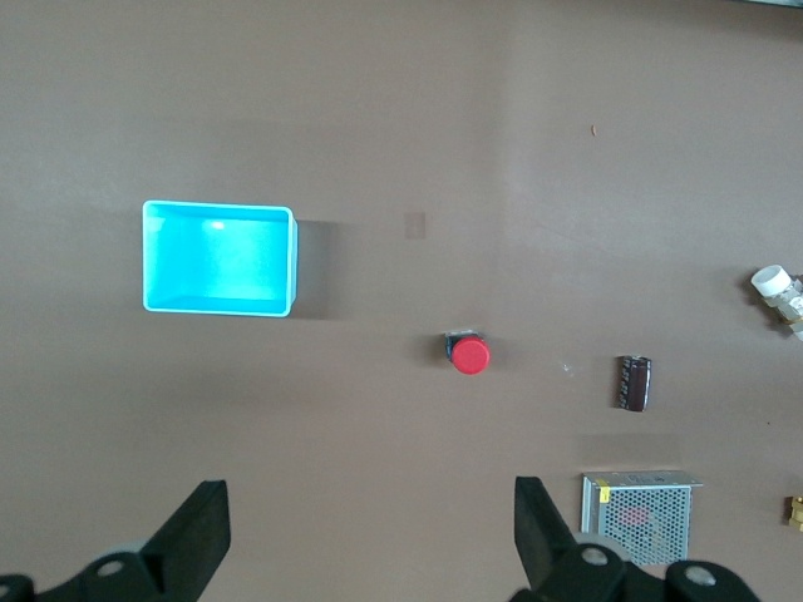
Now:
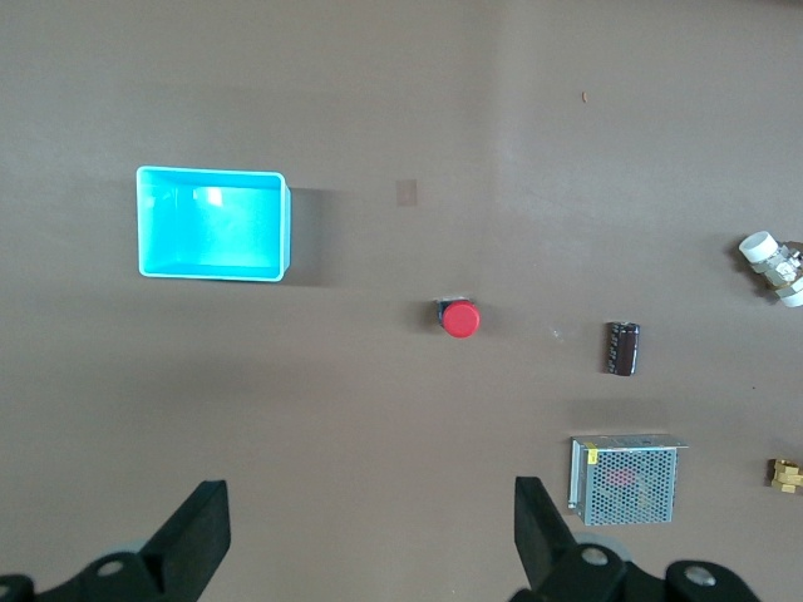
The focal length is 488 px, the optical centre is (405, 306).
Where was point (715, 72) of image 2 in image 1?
[724, 106]
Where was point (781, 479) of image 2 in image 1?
[798, 518]
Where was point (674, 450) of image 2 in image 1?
[688, 489]
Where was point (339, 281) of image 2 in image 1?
[346, 314]
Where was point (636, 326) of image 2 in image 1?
[648, 361]
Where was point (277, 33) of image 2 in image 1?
[287, 66]
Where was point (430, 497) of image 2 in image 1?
[438, 535]
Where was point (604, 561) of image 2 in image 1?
on the gripper
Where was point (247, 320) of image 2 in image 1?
[252, 353]
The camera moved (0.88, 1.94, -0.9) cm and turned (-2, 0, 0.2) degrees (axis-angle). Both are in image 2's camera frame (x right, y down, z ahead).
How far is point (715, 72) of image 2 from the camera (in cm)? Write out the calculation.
Same point in image 1: (724, 106)
Lens distortion: small
Corrected for the turn = (724, 106) rotated by (2, 0, -0.2) degrees = (728, 85)
Disparity in x = 728 - 715 = 13 px
Pixels from centre = 728 - 405 = 323 px
Depth = (focal length * move right - pixels from centre * move ahead) / disparity = (488 * 0.88 - 323 * (-0.9)) / 13 = (429.44 - (-290.7)) / 13 = 720.14 / 13 = 55.4 cm
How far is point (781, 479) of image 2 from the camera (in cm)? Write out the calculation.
Same point in image 1: (798, 518)
Lens distortion: small
Corrected for the turn = (798, 518) rotated by (2, 0, -0.2) degrees = (793, 497)
Disparity in y = 497 - 479 = 18 px
Pixels from centre = 497 - 306 = 191 px
Depth = (focal length * move down - pixels from centre * move ahead) / disparity = (488 * 1.94 - 191 * (-0.9)) / 18 = (946.72 - (-171.9)) / 18 = 1118.62 / 18 = 62.1 cm
